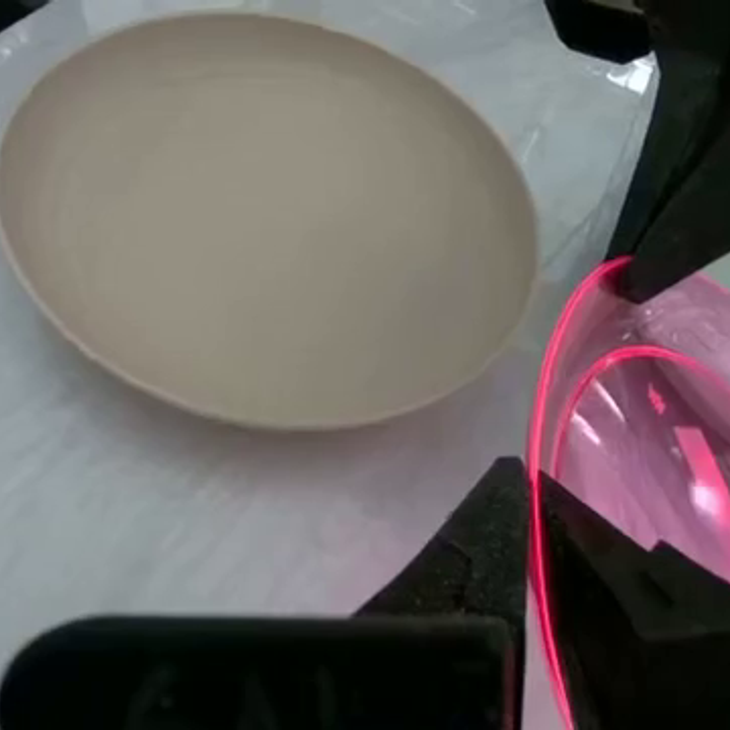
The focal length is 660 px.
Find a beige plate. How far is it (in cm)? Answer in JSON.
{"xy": [264, 205], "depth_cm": 26.7}
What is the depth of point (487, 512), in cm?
8.4
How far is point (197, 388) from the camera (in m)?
0.22
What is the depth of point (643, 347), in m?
0.16
